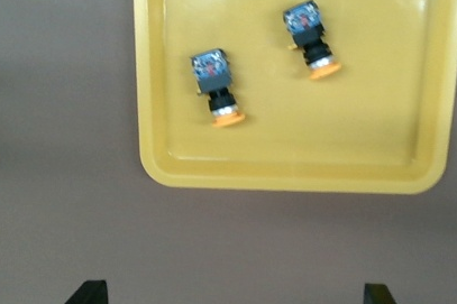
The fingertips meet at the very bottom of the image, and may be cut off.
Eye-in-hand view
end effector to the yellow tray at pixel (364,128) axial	33.0 centimeters.
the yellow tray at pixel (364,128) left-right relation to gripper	Right.
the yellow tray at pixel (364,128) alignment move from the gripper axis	12.1 centimeters right, 2.9 centimeters up.
